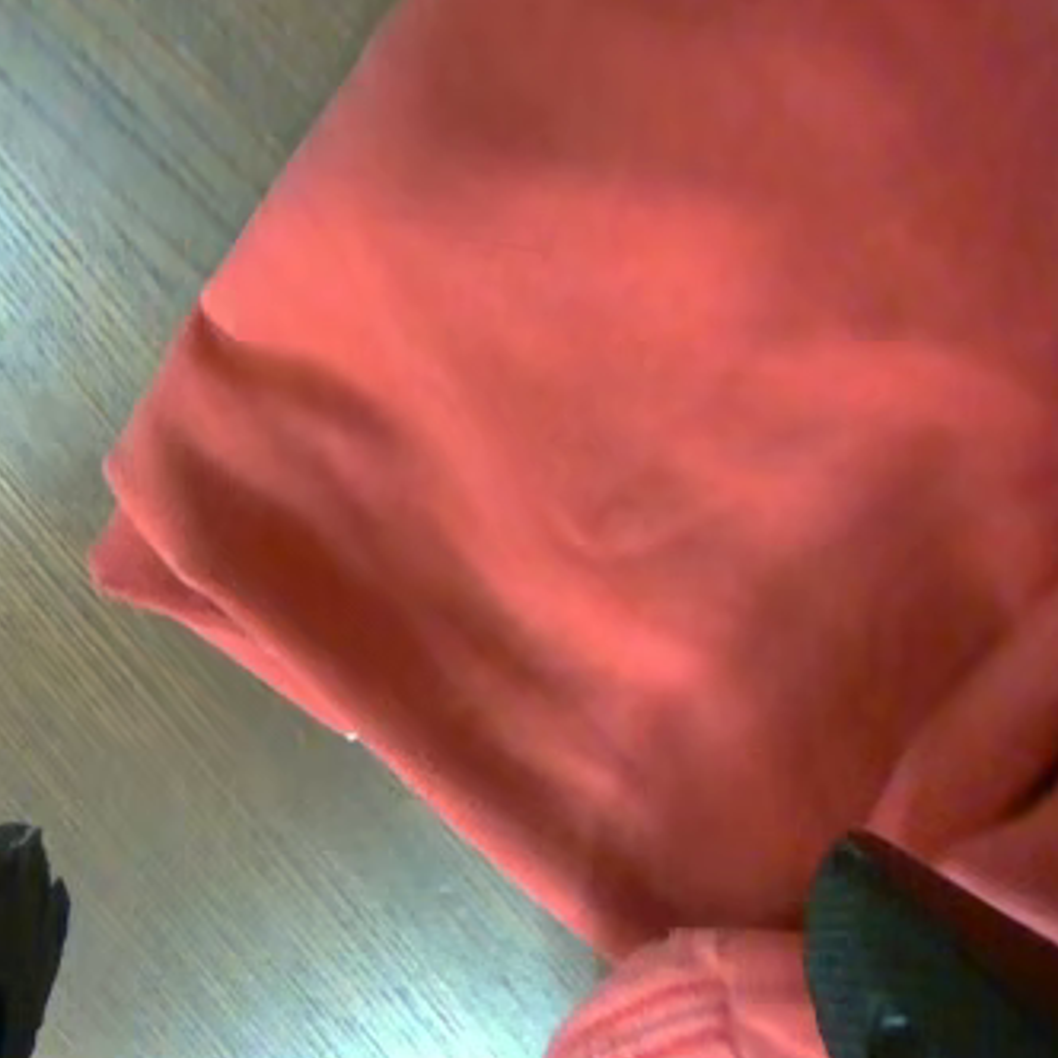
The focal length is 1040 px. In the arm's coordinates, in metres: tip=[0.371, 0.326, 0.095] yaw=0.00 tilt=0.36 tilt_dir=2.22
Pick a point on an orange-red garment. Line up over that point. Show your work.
Orange-red garment: pixel (791, 454)
Spot straight below the gripper: (545, 630)
Gap right in the picture ≈ 0.039 m
Gap up in the picture ≈ 0.033 m
Picture right, in the arm's axes = (cos(yaw), sin(yaw)) = (cos(0.00), sin(0.00)) = (1.000, 0.000)
Picture up, in the arm's axes = (-sin(yaw), cos(yaw)) = (0.000, 1.000)
Move = gap right × picture right + gap up × picture up = 0.039 × (1.000, 0.000) + 0.033 × (0.000, 1.000) = (0.039, 0.033) m
Goal = tip + move = (0.371, 0.326) + (0.039, 0.033) = (0.410, 0.359) m
Length of the move = √(0.039² + 0.033²) = 0.051 m
Already lined up (within 0.02 m)? 0.051 ≥ 0.02, so no
